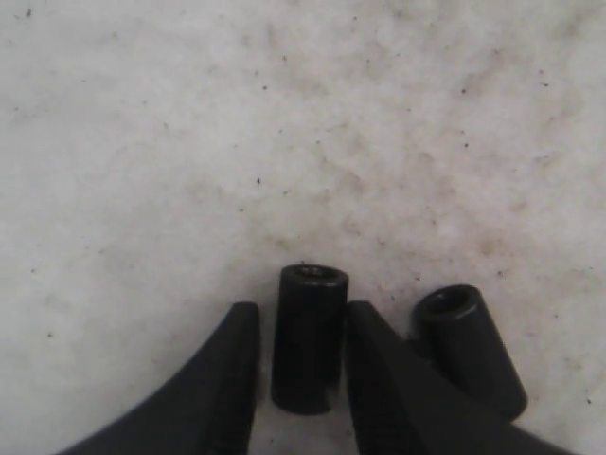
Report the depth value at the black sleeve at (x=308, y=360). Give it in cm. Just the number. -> 10.9
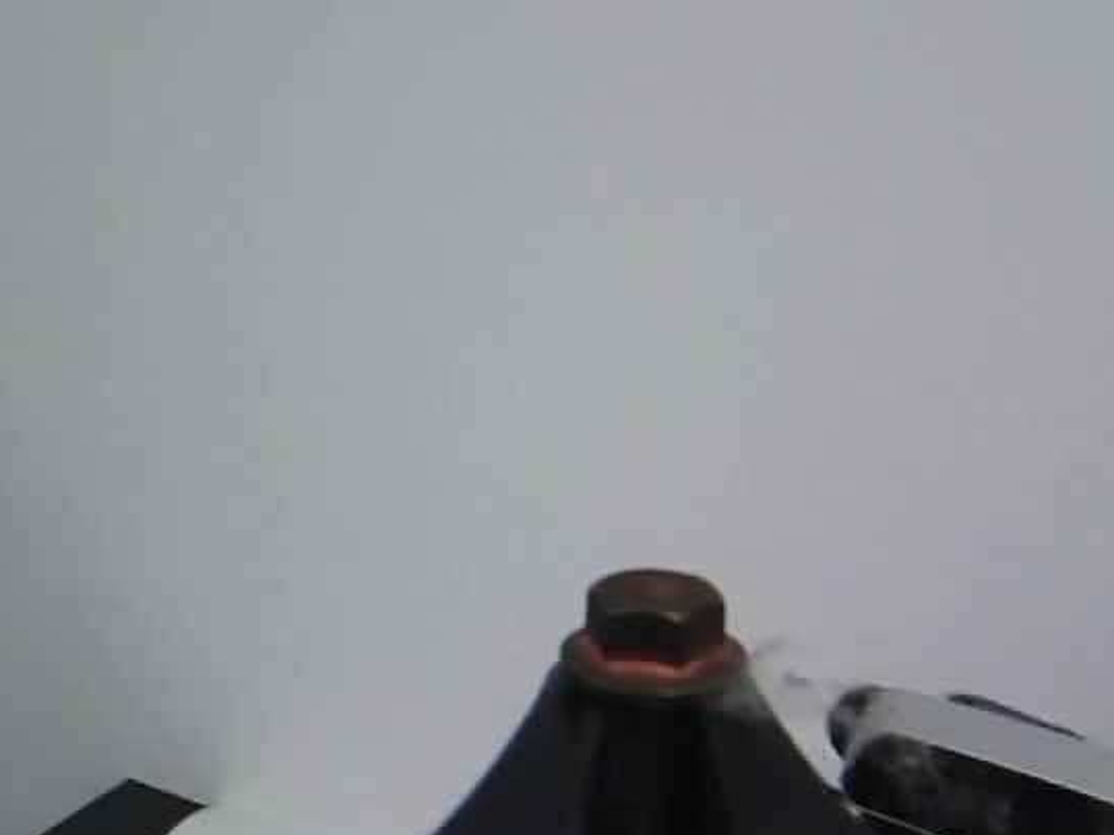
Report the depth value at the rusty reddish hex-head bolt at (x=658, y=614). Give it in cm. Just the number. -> 10.3
